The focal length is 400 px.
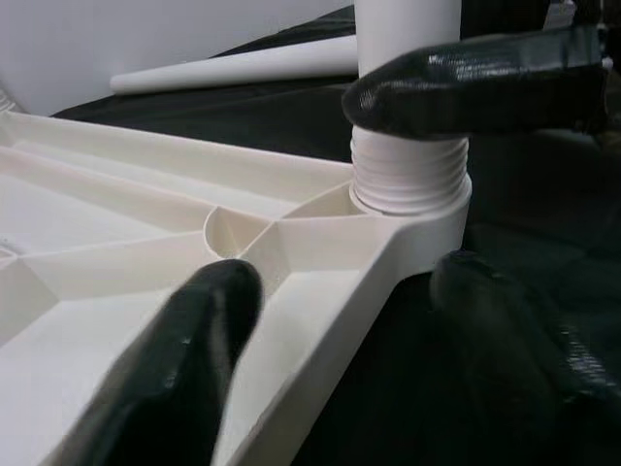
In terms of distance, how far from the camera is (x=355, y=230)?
5.87 inches

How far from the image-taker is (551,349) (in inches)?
2.43

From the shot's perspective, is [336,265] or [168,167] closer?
[336,265]

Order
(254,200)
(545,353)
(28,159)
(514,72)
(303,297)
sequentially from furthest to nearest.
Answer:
(28,159), (254,200), (303,297), (514,72), (545,353)

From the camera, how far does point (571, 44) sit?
8.8 centimetres

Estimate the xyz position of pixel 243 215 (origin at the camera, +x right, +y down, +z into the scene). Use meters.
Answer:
(-0.031, -0.009, 0.169)

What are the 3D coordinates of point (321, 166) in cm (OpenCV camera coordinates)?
(0.4, -3.3, 18.6)

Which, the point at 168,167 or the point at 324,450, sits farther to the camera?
the point at 168,167

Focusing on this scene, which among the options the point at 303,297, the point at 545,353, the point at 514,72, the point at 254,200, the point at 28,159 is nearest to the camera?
the point at 545,353

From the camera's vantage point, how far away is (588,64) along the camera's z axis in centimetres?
8.6

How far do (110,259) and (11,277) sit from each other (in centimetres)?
4.7

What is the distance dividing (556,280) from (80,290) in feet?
0.681

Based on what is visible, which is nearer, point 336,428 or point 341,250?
point 336,428

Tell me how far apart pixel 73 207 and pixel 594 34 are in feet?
0.917

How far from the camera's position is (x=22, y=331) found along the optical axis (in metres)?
0.178

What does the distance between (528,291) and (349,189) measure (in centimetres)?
9.9

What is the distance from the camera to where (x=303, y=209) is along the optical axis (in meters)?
0.165

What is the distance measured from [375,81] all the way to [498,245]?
0.092m

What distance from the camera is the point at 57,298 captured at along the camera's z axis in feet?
0.624

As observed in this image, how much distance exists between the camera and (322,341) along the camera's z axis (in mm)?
114

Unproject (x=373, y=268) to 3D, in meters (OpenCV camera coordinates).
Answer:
(0.020, 0.011, 0.135)

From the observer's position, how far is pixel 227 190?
0.741 feet

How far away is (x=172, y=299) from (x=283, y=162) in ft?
0.435
